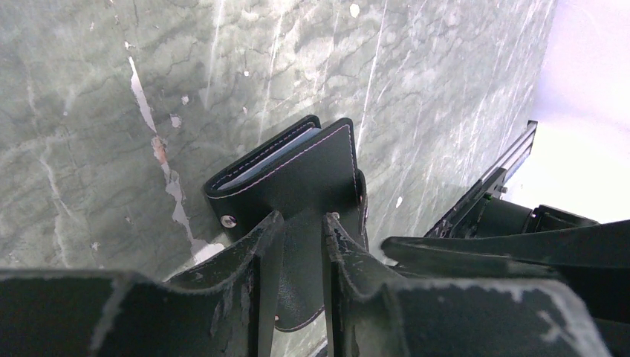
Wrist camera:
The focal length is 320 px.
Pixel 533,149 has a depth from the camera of 63.4 cm.
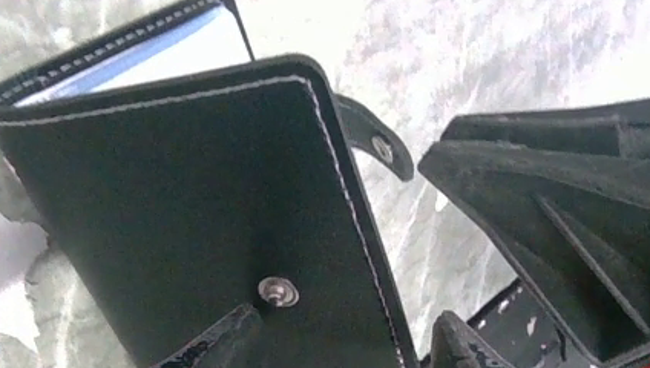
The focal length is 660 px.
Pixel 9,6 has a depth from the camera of 15.6 cm.
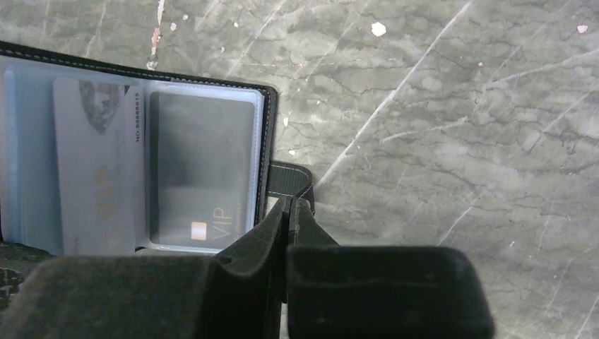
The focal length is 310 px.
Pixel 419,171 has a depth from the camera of 17.1 cm.
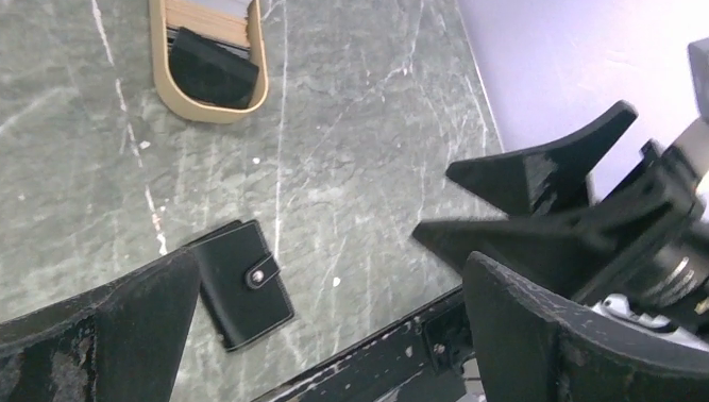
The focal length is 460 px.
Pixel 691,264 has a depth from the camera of 23.0 cm.
